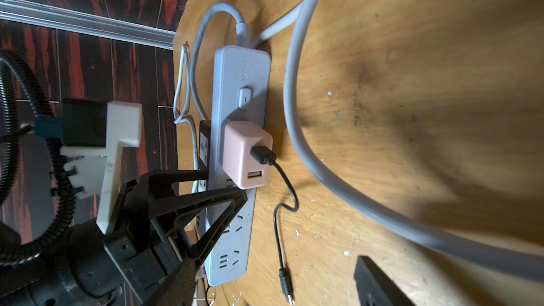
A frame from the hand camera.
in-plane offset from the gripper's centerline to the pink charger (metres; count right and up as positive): (-0.024, 0.026)
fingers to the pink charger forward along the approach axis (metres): 0.079
